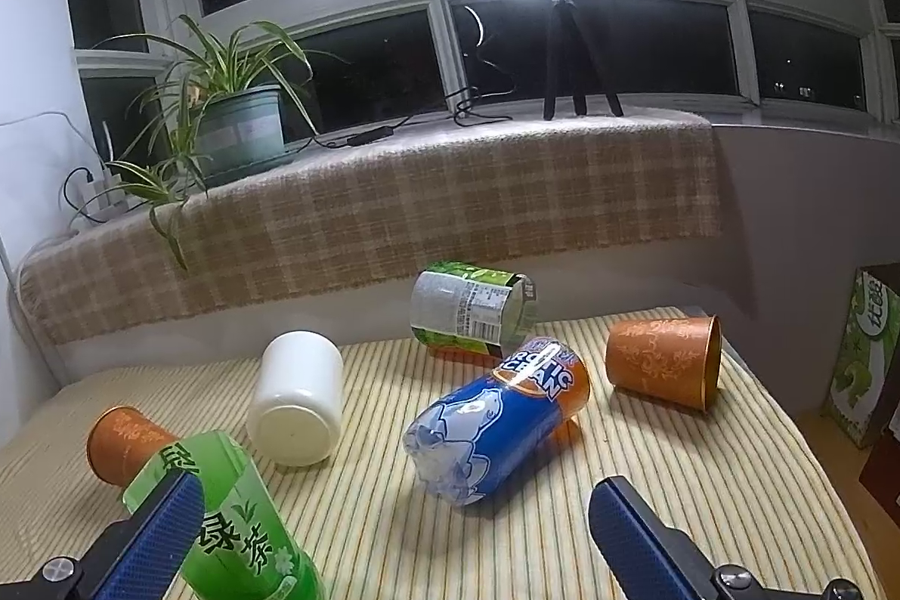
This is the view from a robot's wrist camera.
> If a robot sorting these two by position mixed up its rule and ordered them left-to-right instead of right-to-left, which comes first, the orange paper cup at (660, 359) or the white cup at (295, 417)?
the white cup
> Someone meant to say 'the left one' of the orange paper cup at (660, 359) and the white cup at (295, 417), as the camera sees them, but said 'the right one' by mistake. Which did they intend, the orange paper cup at (660, 359) or the white cup at (295, 417)?
the white cup
